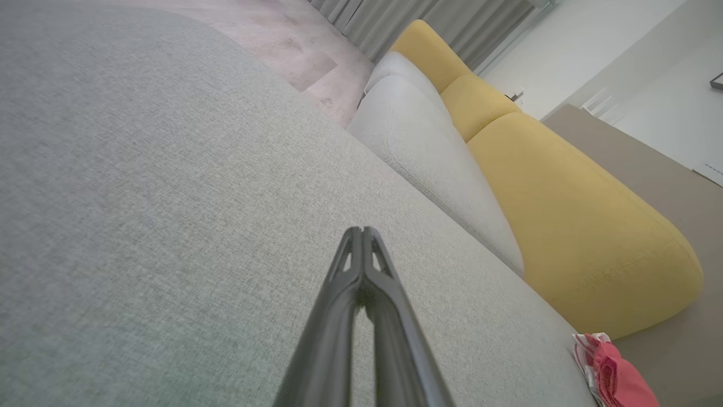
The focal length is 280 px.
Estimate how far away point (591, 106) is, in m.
1.524
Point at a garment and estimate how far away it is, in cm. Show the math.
Location: (613, 376)
Endpoints: (588, 388), (629, 362)
Apparent size = √((629 - 588)² + (388 - 362)²) = 49 px
Real size ≈ 6.7 cm
Distance = focal length · real size / apparent size = 280 · 6.7 / 49 = 38.3 cm
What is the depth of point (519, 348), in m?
0.298
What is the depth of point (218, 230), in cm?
15.7
